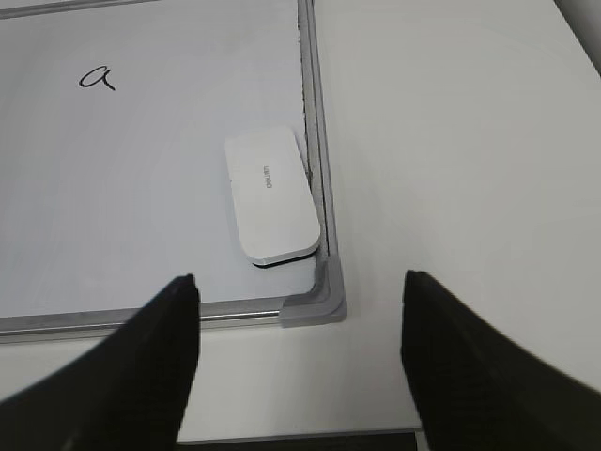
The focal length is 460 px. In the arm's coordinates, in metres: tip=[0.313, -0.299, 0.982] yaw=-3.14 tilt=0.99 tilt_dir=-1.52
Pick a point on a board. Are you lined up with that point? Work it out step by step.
Board: at (169, 160)
Where the gripper would land if lowered vertically: (317, 421)
Offset right in the picture ≈ -0.131 m
Offset up in the picture ≈ 0.229 m
Picture right, in the arm's axes = (cos(yaw), sin(yaw)) = (cos(-3.14), sin(-3.14)) = (-1.000, -0.002)
Picture up, in the arm's axes = (-sin(yaw), cos(yaw)) = (0.002, -1.000)
Move = offset right × picture right + offset up × picture up = -0.131 × (-1.000, -0.002) + 0.229 × (0.002, -1.000) = (0.131, -0.229) m
New position = tip + move = (0.313, -0.299) + (0.131, -0.229) = (0.444, -0.528) m
Distance to move = √(0.131² + (-0.229)²) = 0.264 m
Lined up (within 0.02 m)? 0.264 ≥ 0.02, so no
